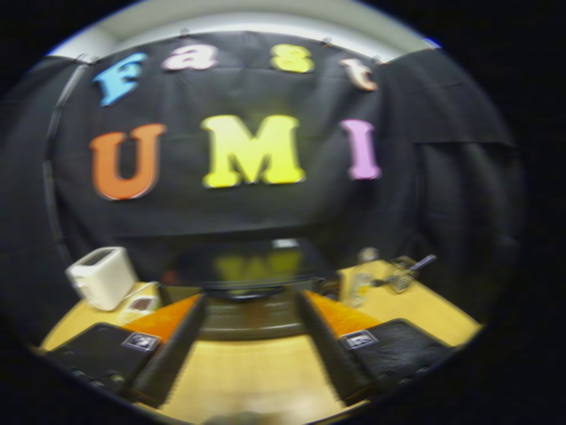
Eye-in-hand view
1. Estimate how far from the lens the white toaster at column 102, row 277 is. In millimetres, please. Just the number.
295
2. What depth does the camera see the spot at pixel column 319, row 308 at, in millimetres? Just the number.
114
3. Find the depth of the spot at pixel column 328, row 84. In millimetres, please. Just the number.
625
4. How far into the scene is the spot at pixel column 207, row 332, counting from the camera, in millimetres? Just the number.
289
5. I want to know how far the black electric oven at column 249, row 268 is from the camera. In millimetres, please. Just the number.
319
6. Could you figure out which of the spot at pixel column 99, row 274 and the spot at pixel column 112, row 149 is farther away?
spot at pixel column 112, row 149
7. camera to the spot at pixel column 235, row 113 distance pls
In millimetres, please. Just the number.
568
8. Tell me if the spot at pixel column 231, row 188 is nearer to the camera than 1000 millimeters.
yes
